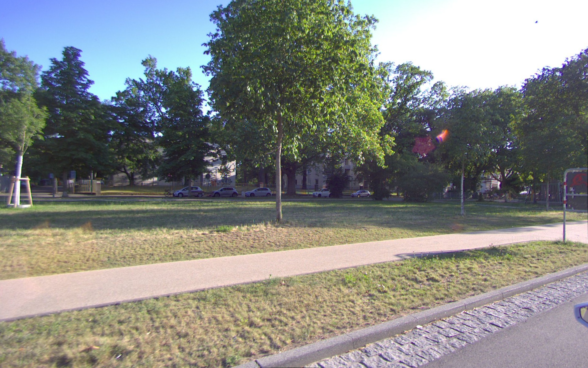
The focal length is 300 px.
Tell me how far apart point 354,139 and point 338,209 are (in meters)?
10.6

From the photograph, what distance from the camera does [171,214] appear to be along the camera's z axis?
11.5 meters

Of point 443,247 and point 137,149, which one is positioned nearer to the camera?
point 443,247

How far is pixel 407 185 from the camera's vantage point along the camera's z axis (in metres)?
30.3

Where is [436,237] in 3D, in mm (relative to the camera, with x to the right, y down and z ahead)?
(4026, 1419, 8653)

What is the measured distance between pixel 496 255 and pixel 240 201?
15813 millimetres

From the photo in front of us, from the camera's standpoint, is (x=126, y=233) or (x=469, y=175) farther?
(x=469, y=175)

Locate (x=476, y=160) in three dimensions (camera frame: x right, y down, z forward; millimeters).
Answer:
(8602, -1168, 14413)

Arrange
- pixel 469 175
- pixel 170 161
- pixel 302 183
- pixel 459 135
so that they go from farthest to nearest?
pixel 302 183 > pixel 469 175 > pixel 170 161 > pixel 459 135

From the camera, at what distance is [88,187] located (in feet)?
142

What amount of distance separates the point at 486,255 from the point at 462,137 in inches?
397

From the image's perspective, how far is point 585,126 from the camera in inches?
854

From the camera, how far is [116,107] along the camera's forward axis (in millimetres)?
44340

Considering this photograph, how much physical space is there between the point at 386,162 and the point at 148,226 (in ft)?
87.3

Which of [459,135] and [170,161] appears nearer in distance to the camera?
[459,135]

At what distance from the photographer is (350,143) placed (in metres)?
24.8

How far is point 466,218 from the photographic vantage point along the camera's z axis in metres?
13.1

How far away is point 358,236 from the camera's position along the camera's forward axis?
8.42m

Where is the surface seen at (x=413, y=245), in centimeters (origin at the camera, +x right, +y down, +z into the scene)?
(293, 143, 753)

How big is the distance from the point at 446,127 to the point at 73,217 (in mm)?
15956

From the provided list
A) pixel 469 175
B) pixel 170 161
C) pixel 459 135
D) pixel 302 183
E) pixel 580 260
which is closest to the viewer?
pixel 580 260

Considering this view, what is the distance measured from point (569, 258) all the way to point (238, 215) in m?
9.81

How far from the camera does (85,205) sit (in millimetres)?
14641
